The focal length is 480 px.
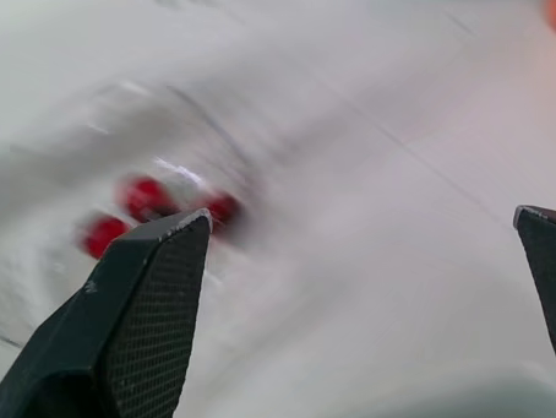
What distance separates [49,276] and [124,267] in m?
0.300

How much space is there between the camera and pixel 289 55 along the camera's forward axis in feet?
1.467

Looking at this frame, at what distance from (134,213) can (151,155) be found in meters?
0.067

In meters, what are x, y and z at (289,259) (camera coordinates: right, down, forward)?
(0.008, 0.033, 0.315)

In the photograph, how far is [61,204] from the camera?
376mm

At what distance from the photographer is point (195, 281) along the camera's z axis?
94mm

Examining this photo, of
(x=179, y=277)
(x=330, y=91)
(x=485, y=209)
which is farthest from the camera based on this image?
(x=330, y=91)

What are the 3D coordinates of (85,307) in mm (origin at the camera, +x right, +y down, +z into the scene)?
(-25, 13, 66)

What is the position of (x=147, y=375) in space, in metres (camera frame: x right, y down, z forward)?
(-0.018, 0.023, 0.070)

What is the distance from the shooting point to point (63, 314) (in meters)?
0.066

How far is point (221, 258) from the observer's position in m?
0.325

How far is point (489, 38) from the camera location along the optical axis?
0.419m

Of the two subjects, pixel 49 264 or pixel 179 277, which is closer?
pixel 179 277

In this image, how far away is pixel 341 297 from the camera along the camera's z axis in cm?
29.3

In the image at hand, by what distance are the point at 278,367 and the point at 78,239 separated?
0.177 metres

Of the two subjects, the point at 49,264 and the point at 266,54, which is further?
the point at 266,54

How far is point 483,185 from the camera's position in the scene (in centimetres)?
32.4

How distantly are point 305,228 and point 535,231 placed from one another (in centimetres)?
23.9

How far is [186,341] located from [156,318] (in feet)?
0.056

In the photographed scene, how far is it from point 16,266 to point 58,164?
3.65 inches

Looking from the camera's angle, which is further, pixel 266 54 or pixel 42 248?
pixel 266 54

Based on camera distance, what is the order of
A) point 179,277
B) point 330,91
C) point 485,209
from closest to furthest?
point 179,277, point 485,209, point 330,91

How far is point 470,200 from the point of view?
31.8cm
